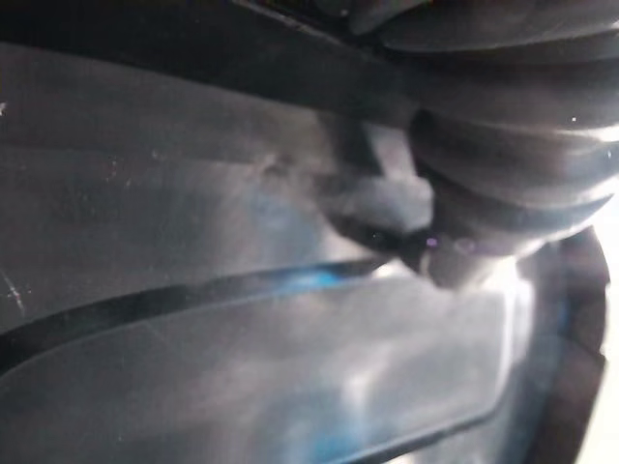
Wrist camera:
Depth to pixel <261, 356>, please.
Approximately 8.1 cm
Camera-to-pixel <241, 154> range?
Approximately 7.2 cm
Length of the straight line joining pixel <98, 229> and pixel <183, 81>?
Approximately 3.6 cm
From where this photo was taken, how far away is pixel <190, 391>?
Approximately 7.3 cm
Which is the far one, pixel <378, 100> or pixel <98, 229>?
Pixel <378, 100>
